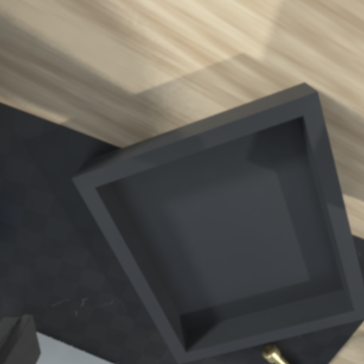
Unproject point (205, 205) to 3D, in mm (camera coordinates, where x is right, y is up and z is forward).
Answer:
(10, -10, 147)

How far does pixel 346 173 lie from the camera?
14.1cm

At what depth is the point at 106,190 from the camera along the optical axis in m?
0.14

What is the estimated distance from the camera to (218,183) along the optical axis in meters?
0.14

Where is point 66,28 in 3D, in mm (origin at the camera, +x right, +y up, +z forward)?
(-40, 53, 123)

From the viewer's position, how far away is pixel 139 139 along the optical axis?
0.14 meters

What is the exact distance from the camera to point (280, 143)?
0.13 metres

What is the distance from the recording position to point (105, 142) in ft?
0.46

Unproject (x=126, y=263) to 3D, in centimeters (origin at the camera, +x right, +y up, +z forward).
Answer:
(-2.2, -3.3, 14.6)

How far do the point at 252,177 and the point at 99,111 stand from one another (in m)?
0.07

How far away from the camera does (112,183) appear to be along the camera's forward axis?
0.474 ft

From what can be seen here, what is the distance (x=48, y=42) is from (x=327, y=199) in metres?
0.12

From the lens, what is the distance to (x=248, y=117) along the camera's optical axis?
0.12 m

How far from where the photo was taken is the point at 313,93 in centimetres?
11.1
